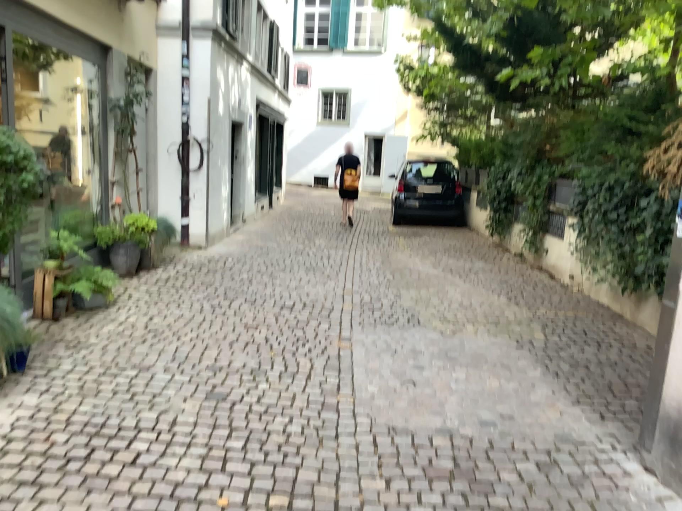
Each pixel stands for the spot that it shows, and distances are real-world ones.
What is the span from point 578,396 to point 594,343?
1.35 metres

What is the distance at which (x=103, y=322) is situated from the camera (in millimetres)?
4445

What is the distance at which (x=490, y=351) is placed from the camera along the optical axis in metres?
4.39

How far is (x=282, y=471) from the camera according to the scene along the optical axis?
257 centimetres

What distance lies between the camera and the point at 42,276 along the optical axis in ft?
14.2

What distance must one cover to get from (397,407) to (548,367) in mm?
1424

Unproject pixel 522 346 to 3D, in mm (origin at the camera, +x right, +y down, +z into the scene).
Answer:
(1511, 731, 4570)

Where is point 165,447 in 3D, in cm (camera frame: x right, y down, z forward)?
(-81, 91, 268)

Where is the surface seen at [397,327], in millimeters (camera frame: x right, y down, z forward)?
(534, 622, 4902)

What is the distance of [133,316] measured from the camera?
15.2 feet

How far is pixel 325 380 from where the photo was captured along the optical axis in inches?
144

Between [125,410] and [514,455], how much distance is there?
80.1 inches

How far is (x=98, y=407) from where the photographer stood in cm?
302

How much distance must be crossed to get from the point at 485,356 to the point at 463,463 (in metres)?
1.63

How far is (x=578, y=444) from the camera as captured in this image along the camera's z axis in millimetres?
2943

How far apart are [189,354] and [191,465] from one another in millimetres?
1444

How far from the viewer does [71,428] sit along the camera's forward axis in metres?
2.78
